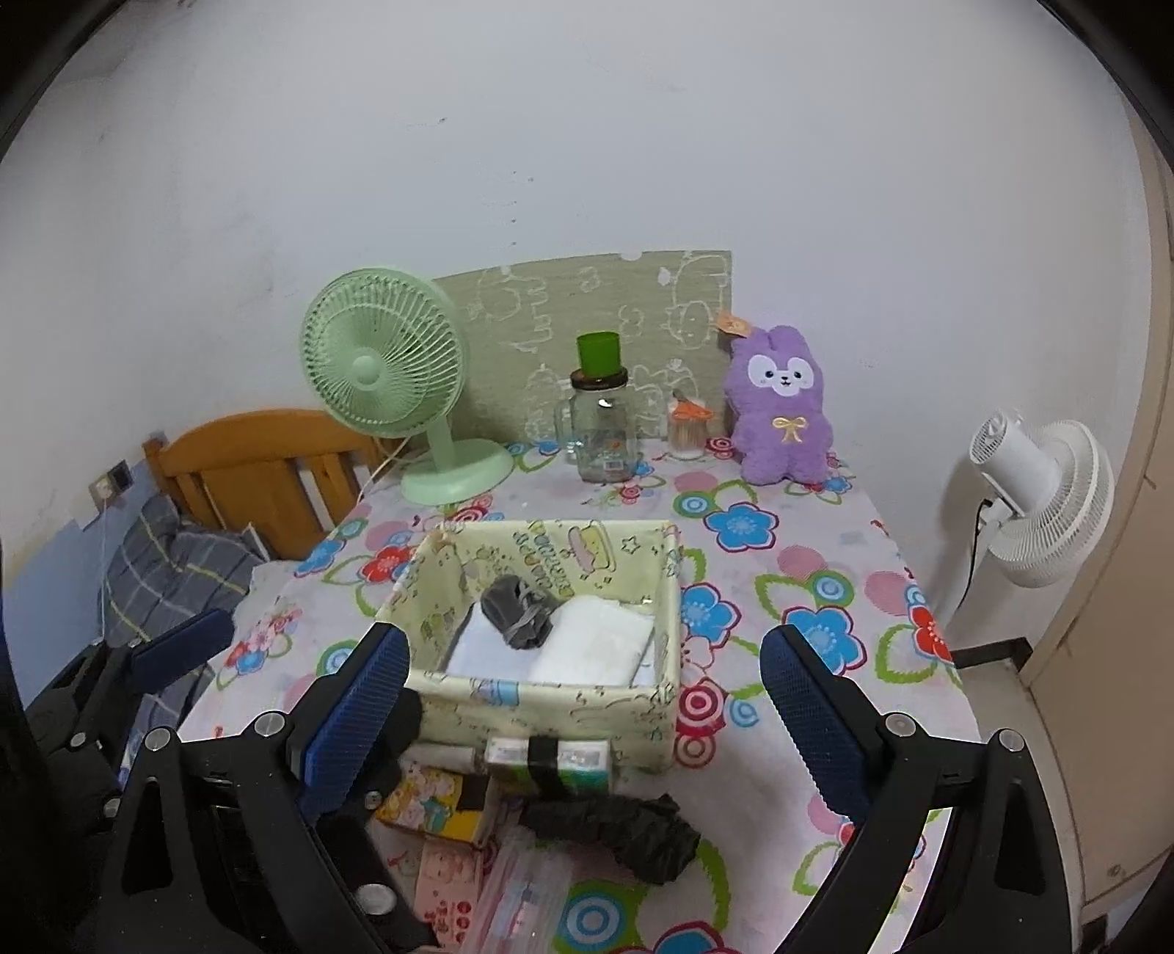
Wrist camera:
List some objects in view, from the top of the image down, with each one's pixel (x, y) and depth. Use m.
1. green electric fan: [384, 351], 0.438 m
2. purple plush toy: [773, 384], 0.524 m
3. glass jar: [606, 445], 0.554 m
4. cream fabric storage box: [634, 561], 0.349 m
5. white folded cloth: [593, 640], 0.313 m
6. black plastic bag: [651, 839], 0.197 m

